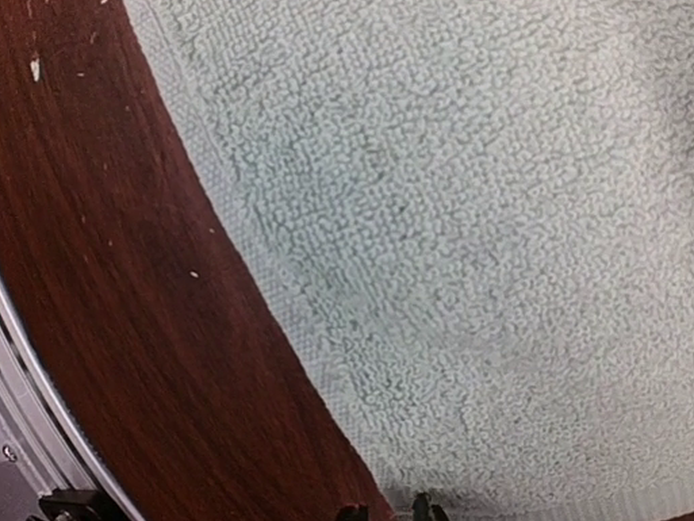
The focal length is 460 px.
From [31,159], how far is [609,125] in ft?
0.465

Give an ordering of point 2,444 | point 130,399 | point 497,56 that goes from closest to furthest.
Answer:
point 497,56 → point 130,399 → point 2,444

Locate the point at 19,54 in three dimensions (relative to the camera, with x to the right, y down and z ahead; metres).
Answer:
(-0.097, -0.060, 0.102)

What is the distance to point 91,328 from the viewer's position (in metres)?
0.120

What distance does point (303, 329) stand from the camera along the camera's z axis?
0.306ft

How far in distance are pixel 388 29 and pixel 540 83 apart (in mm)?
26

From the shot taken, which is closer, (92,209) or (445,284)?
(445,284)

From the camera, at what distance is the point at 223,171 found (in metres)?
0.089

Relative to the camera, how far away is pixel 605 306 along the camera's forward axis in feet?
0.233

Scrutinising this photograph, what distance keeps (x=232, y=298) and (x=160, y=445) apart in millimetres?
65

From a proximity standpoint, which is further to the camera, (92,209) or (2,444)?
(2,444)

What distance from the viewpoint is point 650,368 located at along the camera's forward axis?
0.071 m

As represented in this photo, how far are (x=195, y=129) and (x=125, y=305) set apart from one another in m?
0.052

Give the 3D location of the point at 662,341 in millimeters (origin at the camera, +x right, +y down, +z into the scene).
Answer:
(57, 14, 69)

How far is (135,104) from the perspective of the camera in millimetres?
93

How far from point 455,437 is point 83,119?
115 millimetres

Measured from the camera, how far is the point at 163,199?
0.317 ft

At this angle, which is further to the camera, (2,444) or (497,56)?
(2,444)

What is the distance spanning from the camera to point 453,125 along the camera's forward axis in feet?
0.235

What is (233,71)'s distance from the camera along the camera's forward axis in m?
0.081

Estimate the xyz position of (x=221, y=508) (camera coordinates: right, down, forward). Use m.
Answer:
(-0.041, 0.077, 0.126)

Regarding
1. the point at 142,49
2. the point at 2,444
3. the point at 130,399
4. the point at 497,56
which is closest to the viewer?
the point at 497,56
